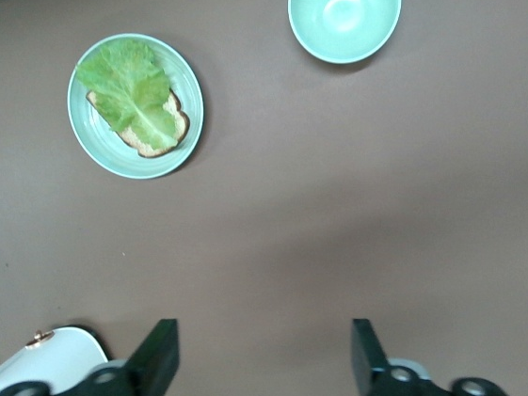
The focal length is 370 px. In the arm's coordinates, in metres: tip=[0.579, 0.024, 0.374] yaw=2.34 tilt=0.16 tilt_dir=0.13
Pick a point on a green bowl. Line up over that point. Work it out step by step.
Green bowl: at (343, 7)
Where the gripper would land: (306, 180)
Error right in the image: about 0.049 m
Error up in the image: about 0.231 m
Image right, in the arm's axes = (cos(yaw), sin(yaw)) = (cos(2.34), sin(2.34)) = (-0.696, 0.718)
Image up, in the arm's axes = (-sin(yaw), cos(yaw)) = (-0.718, -0.696)
Move = error right * image right + error up * image up = 0.049 * (-0.696, 0.718) + 0.231 * (-0.718, -0.696) = (-0.200, -0.126) m
Target = tip + move = (0.579, 0.024) + (-0.200, -0.126) = (0.379, -0.102) m
Length of the move = sqrt((-0.200)^2 + (-0.126)^2) = 0.236 m
Already lined up (within 0.02 m)? 0.236 >= 0.02, so no
